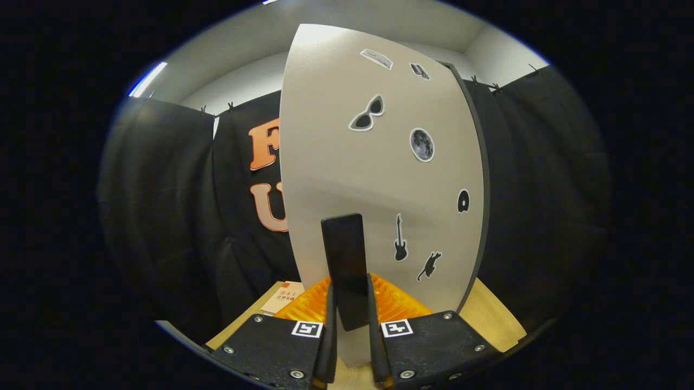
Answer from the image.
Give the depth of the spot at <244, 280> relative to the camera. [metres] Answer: Approx. 0.883m
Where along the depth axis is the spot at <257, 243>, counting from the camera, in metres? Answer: Approx. 0.895m
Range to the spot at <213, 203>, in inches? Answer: Approx. 34.2in
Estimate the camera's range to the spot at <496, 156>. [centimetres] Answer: Approx. 68.9cm
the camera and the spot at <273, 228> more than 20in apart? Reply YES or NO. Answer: YES
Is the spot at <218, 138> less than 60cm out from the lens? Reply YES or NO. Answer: NO
